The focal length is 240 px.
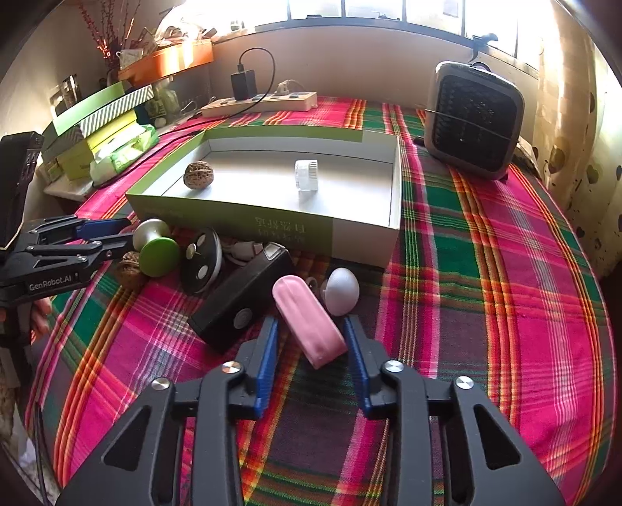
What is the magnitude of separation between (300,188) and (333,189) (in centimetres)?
3.0

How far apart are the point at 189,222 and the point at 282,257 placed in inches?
4.01

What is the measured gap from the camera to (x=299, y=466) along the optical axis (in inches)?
3.23

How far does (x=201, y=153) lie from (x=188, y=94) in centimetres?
41.4

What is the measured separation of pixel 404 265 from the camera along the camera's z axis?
153mm

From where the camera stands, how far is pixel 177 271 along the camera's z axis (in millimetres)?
161

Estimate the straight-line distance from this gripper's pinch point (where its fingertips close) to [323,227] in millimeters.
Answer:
58

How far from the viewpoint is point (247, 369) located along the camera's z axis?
2.96 inches

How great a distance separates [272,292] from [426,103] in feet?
1.836

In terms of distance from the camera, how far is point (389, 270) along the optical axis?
0.496 ft

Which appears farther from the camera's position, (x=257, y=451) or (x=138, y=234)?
(x=138, y=234)

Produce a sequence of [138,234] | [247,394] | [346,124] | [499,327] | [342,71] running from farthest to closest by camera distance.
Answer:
[342,71], [346,124], [138,234], [499,327], [247,394]

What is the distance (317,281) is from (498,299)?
0.430 ft

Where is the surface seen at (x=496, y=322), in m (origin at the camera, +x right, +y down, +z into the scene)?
(0.124, 0.040, 0.119)

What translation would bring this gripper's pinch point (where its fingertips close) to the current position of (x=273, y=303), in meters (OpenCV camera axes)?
(-0.022, -0.012, 0.008)

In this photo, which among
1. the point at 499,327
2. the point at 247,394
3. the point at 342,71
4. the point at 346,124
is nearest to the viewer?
the point at 247,394

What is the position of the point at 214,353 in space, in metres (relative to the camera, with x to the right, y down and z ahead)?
(-0.054, 0.052, 0.121)

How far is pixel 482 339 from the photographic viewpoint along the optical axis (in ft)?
0.372

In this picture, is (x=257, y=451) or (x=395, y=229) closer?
(x=257, y=451)

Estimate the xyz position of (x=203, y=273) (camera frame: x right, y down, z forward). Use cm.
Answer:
(-6.4, 0.8, 13.7)

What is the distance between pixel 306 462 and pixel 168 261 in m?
0.153

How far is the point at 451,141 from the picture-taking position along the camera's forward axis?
21.6 centimetres

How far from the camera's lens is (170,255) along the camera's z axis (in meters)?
0.149

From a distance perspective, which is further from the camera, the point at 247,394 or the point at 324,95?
the point at 324,95

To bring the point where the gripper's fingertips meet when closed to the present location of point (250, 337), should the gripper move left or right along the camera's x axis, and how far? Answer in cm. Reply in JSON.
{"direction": "left", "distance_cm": 3.4}

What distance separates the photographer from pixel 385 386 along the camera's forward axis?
7.0 cm

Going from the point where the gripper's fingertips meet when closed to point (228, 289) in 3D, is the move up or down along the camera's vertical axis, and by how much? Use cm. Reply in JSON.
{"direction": "up", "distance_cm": 2.2}
